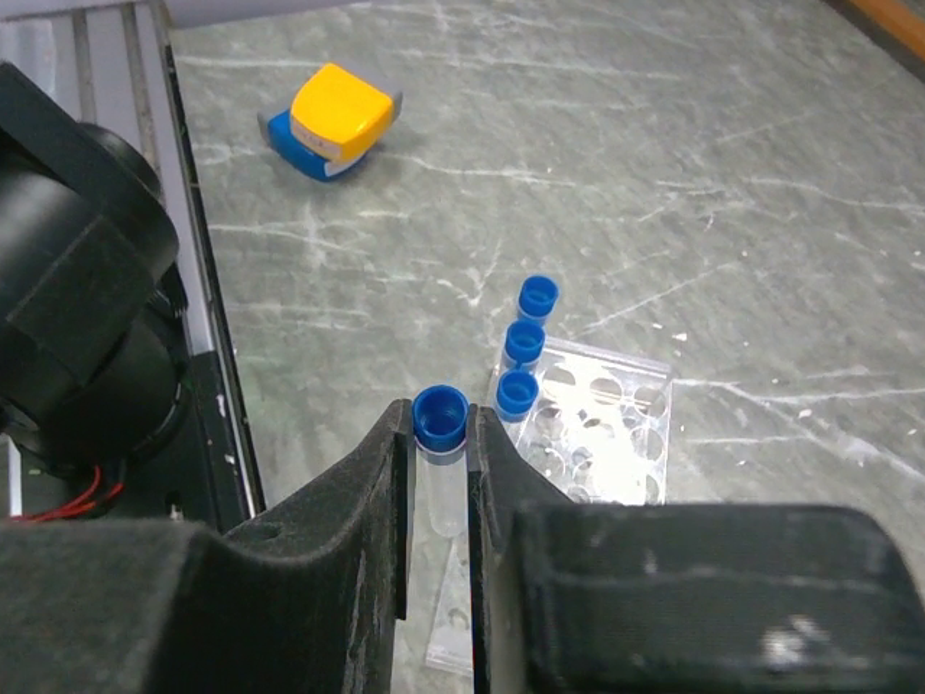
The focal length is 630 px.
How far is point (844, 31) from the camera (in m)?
0.46
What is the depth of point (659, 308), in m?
0.32
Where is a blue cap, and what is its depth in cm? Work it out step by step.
Pixel: (438, 408)
Endpoints: (440, 385), (440, 451)
Size in the image = 451 − 385 = 66 px
Physical size ≈ 1.5 cm
Depth = focal length × physical size ÷ size in the image = 630 × 1.5 ÷ 66 = 14.3 cm
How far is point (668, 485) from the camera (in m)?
0.28
